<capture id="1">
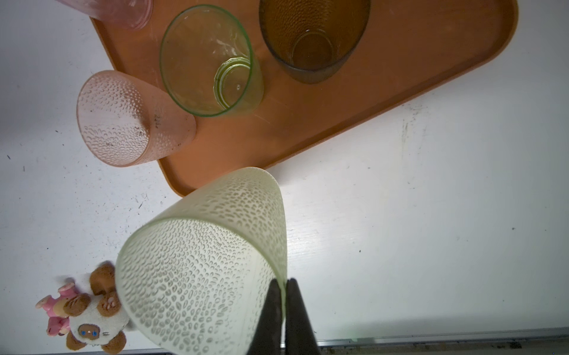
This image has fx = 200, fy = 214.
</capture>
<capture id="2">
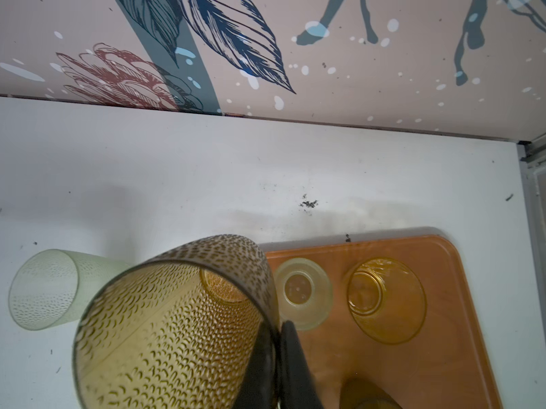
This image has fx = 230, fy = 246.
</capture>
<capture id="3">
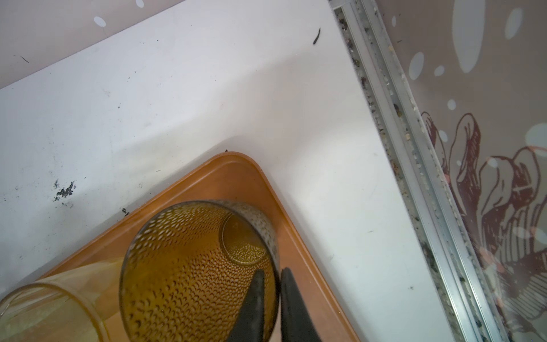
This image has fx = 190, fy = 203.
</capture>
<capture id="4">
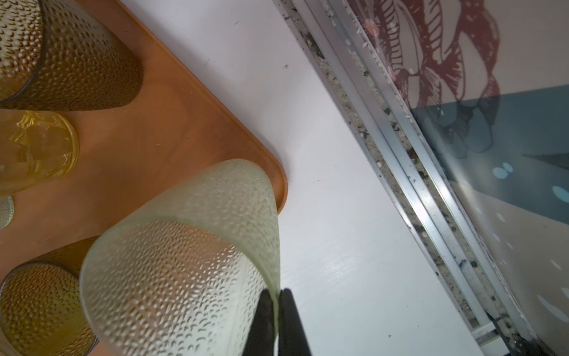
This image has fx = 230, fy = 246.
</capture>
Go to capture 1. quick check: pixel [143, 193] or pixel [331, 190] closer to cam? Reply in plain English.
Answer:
Between pixel [143, 193] and pixel [331, 190], the one that comes first in depth is pixel [331, 190].
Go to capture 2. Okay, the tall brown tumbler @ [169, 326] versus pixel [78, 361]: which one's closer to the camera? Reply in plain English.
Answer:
Depth-wise, of the tall brown tumbler @ [169, 326] and pixel [78, 361], the nearer is pixel [78, 361].
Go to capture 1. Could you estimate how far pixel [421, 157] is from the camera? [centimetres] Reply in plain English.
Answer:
In camera coordinates, pixel [421, 157] has a depth of 21.2 centimeters.
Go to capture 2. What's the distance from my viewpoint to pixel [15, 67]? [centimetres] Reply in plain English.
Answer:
The z-distance from the camera to pixel [15, 67] is 41.9 centimeters.
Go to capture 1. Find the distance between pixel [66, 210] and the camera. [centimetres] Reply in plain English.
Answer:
The scene depth at pixel [66, 210] is 28.8 centimeters.
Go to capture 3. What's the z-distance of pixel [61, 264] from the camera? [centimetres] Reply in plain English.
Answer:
The distance from the camera to pixel [61, 264] is 20.1 centimeters.
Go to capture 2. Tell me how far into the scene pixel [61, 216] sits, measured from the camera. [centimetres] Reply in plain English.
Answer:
The z-distance from the camera to pixel [61, 216] is 40.4 centimeters.
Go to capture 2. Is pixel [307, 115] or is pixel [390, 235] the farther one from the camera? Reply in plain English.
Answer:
Looking at pixel [307, 115] and pixel [390, 235], the one further back is pixel [307, 115].
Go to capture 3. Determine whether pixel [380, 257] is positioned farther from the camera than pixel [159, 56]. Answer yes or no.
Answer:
no
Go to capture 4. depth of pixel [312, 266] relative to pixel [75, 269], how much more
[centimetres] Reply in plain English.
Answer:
Taking pixel [75, 269] as the reference, pixel [312, 266] is farther away by 8.4 centimeters.
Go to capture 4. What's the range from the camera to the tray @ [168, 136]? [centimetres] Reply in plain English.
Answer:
Relative to the camera, the tray @ [168, 136] sits at a depth of 21.2 centimeters.
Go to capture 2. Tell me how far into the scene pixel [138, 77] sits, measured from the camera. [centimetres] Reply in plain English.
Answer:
Along the camera's viewing axis, pixel [138, 77] is 40.0 centimeters out.
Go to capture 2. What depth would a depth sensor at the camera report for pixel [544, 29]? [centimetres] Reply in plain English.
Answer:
The z-distance from the camera to pixel [544, 29] is 23.7 centimeters.
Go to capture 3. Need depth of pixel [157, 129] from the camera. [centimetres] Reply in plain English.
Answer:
The range from the camera to pixel [157, 129] is 20.5 centimeters.
